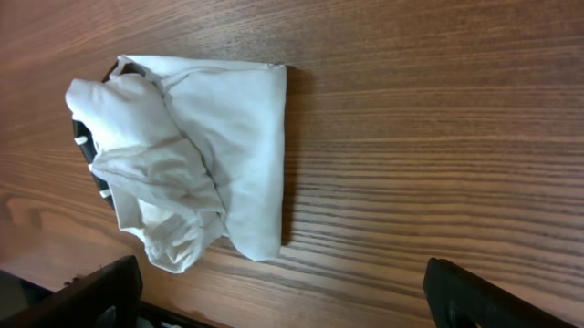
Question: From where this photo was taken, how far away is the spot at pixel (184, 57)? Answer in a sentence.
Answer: The distance between the lens and the spot at pixel (184, 57) is 28.1 centimeters.

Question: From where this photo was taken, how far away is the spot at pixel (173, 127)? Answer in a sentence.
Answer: The distance between the lens and the spot at pixel (173, 127) is 24.3 centimeters.

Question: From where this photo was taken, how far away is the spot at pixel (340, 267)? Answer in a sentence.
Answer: The distance between the lens and the spot at pixel (340, 267) is 26.1 centimeters.

